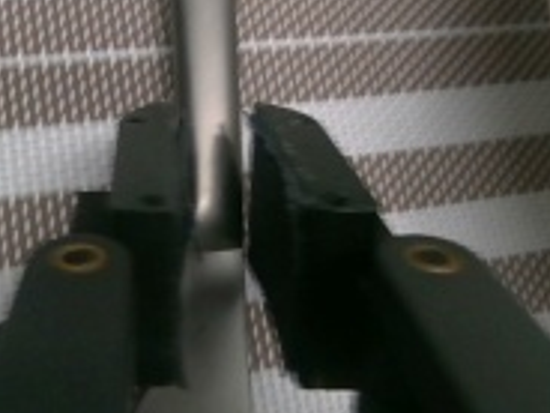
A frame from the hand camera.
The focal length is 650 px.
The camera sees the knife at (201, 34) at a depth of 10.3cm.
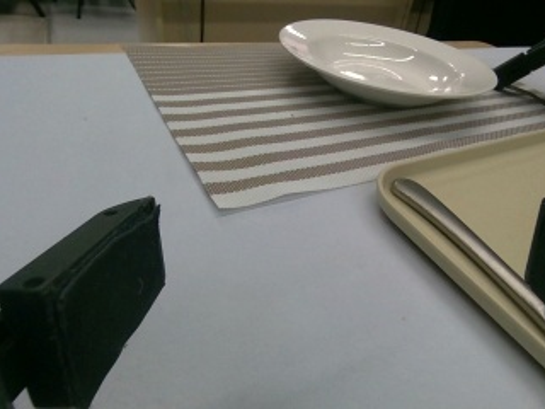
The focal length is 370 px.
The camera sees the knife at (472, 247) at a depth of 18.3cm.
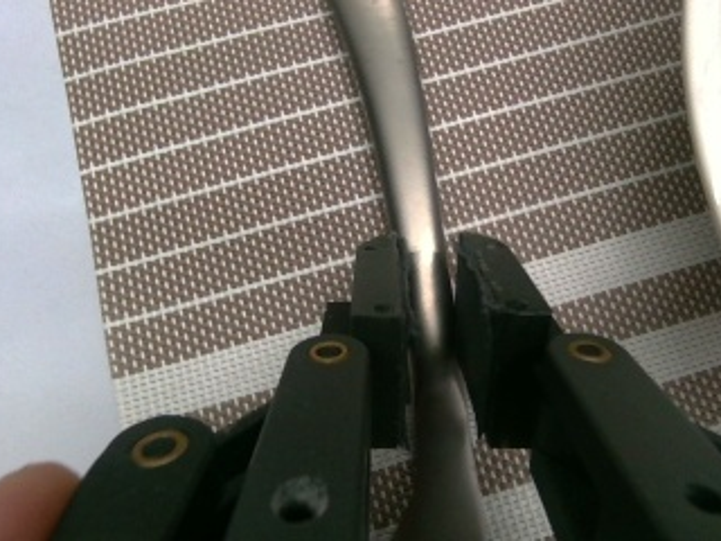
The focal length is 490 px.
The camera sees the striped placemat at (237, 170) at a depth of 12.0cm.
